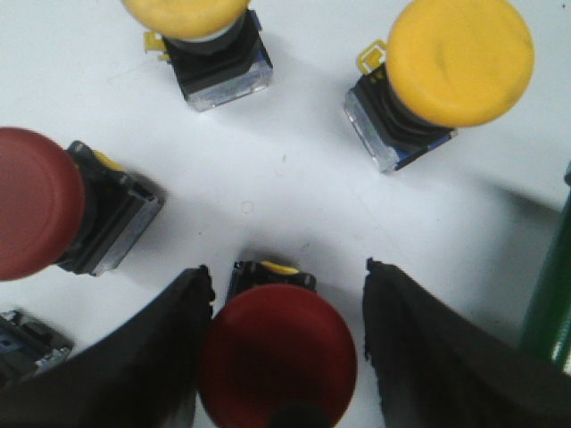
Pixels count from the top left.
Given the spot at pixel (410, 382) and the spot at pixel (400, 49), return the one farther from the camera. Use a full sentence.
Between the spot at pixel (410, 382) and the spot at pixel (400, 49), the one lying at greater depth is the spot at pixel (400, 49).
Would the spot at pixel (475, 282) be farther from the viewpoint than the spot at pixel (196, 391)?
Yes
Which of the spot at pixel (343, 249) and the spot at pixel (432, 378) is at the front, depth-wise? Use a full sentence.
Between the spot at pixel (343, 249) and the spot at pixel (432, 378), the lens is nearest to the spot at pixel (432, 378).
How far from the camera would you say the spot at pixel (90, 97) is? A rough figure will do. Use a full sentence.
The camera is separated from the spot at pixel (90, 97) by 19 centimeters.
